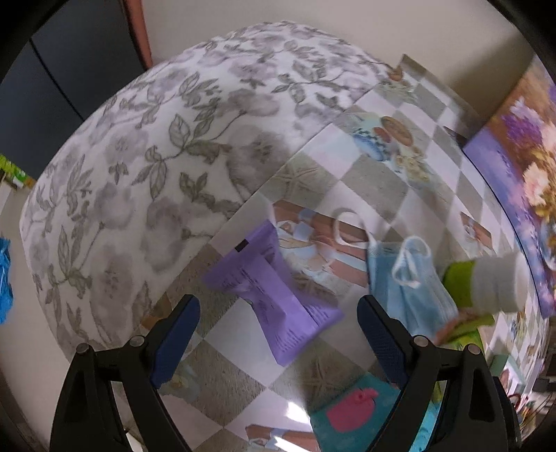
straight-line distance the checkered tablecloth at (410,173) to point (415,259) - 4.5 inches
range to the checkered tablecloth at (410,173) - 8.0 inches
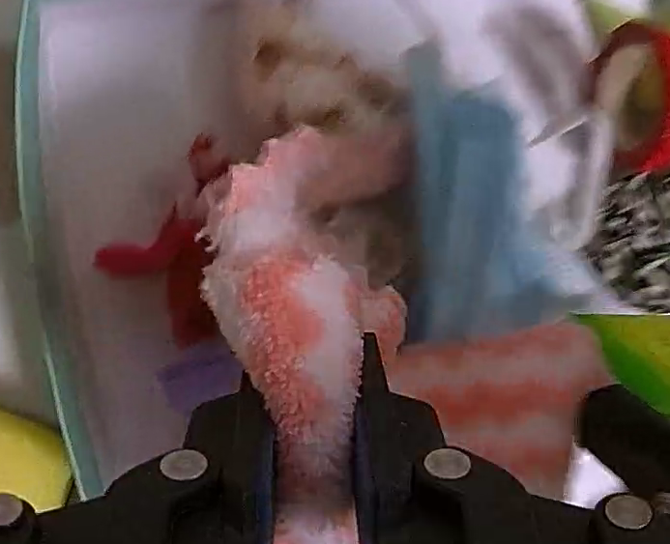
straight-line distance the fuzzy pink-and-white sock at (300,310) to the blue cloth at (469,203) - 3.0 inches
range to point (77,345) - 6.3 inches
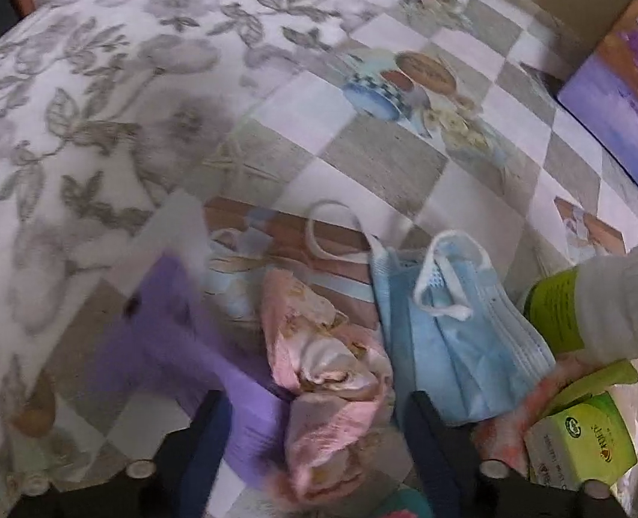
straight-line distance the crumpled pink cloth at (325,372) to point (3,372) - 6.6 inches
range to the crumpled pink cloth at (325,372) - 5.1 inches
